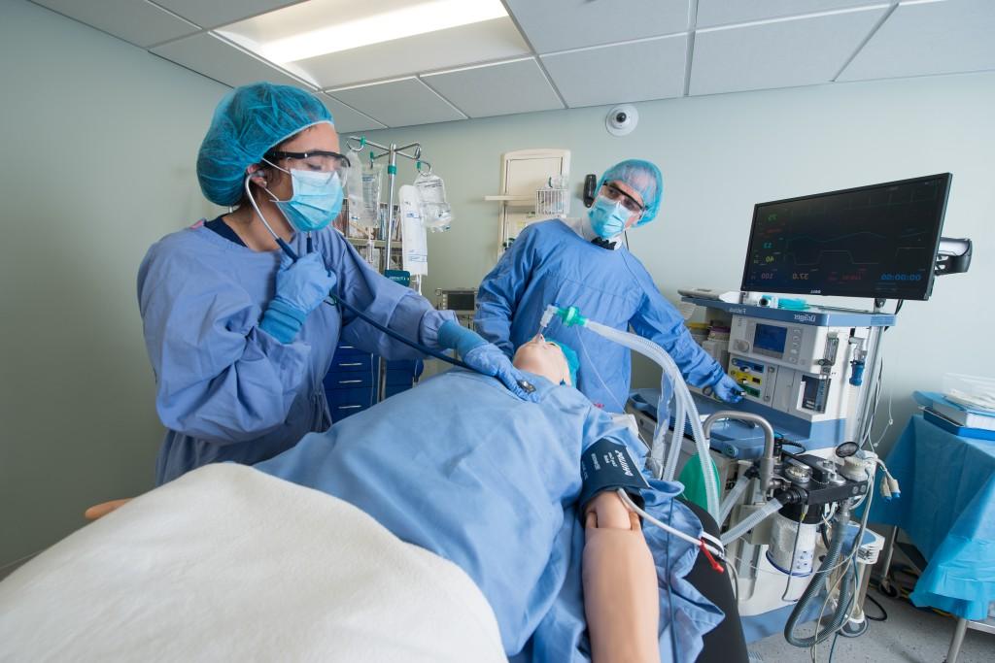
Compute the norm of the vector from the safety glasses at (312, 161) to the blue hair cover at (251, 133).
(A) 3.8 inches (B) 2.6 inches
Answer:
A
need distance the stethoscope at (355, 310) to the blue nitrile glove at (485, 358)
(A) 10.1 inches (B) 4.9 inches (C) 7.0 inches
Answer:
A
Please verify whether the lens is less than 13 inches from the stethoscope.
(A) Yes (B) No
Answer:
B
